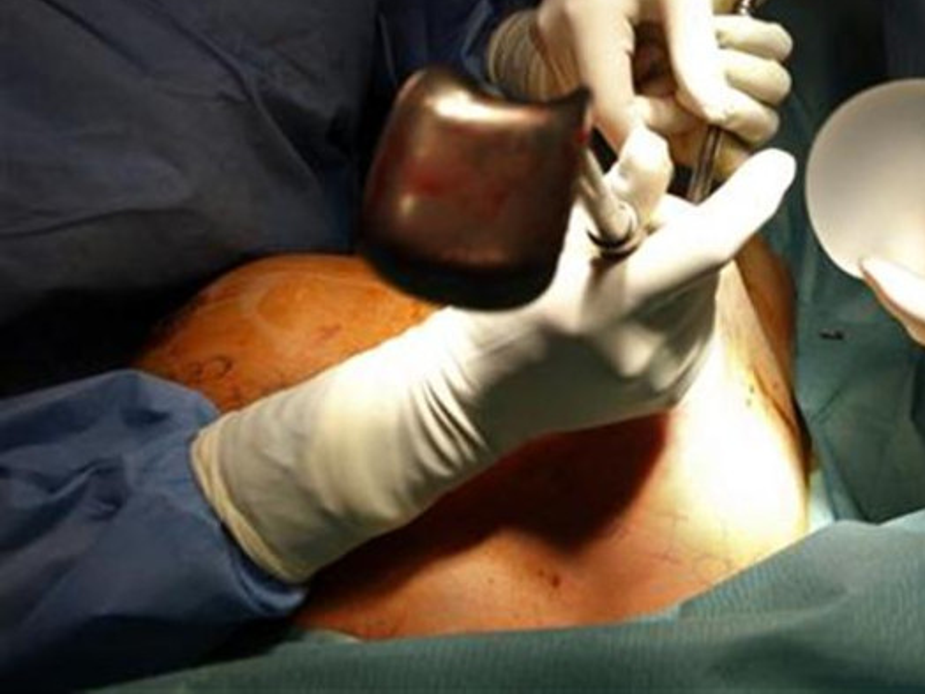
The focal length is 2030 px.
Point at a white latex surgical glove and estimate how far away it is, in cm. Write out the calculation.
Position in the image: (477, 384)
Endpoints: (223, 521), (789, 177)
Size in the image = √((789 - 223)² + (521 - 177)²) = 662 px
Actual size ≈ 24.4 cm
Distance from the camera = focal length × actual size / size in the image = 2030 × 24.4 / 662 = 74.8 cm
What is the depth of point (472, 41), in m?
1.024
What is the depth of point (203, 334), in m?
0.844
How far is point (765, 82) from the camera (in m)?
0.879
